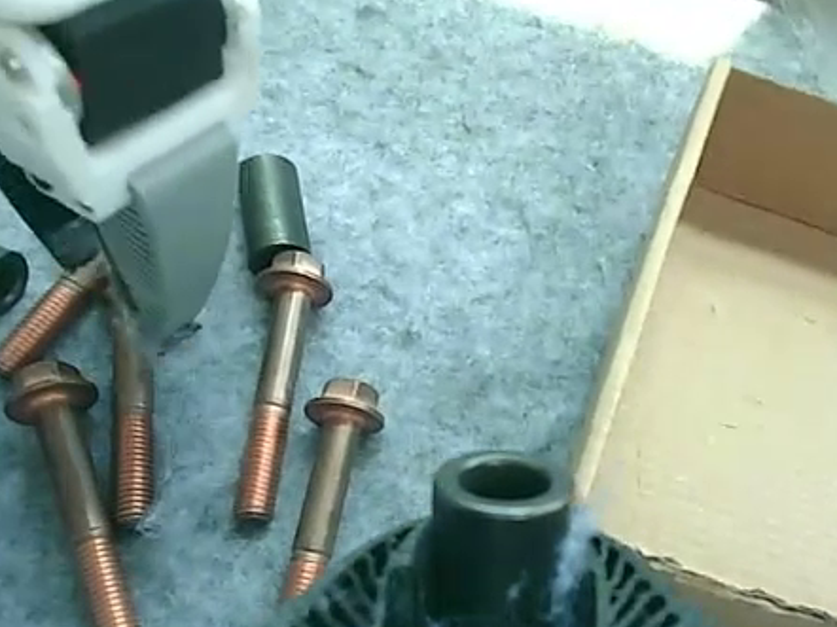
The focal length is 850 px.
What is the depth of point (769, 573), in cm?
22.7
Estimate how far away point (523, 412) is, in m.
0.24
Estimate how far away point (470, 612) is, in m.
0.11
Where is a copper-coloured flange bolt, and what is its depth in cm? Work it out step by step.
Location: (290, 283)
Endpoints: (271, 517), (297, 253)
Size in pixels = sqrt((297 - 271)^2 + (517 - 253)^2) = 265 px
Actual size ≈ 7.2 cm
Depth = focal length * actual size / size in pixels = 850 * 7.2 / 265 = 23.1 cm
